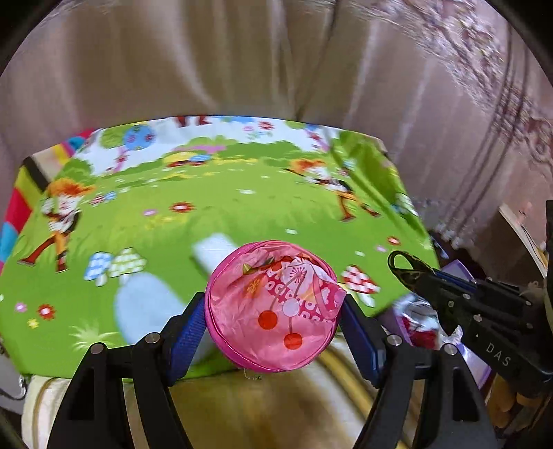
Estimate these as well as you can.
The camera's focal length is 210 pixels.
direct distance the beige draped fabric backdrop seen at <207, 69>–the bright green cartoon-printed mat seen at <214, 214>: 16.4 inches
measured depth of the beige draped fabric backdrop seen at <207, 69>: 16.1 inches
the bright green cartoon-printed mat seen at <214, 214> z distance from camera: 13.4 inches
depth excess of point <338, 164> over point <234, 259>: 17.8 inches
